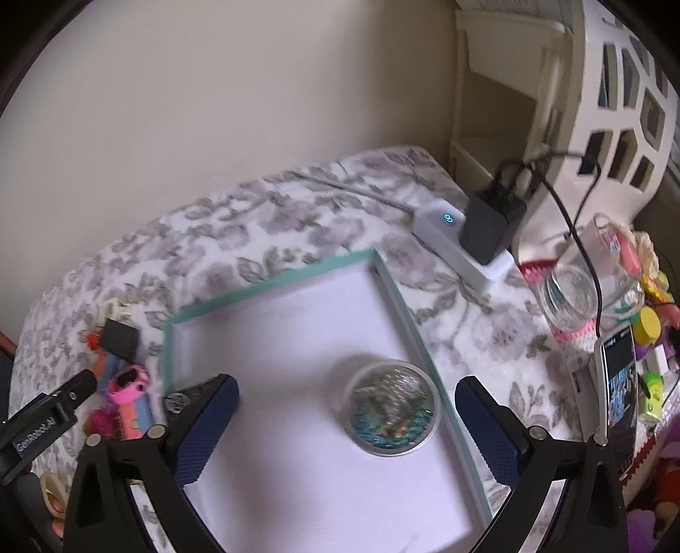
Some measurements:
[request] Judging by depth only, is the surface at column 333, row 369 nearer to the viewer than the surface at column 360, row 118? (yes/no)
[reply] yes
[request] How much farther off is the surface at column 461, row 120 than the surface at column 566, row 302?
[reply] approximately 15.3 centimetres
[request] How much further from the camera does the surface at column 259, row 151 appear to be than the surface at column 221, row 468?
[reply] approximately 19.9 centimetres
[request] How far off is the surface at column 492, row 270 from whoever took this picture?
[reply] approximately 21.8 centimetres
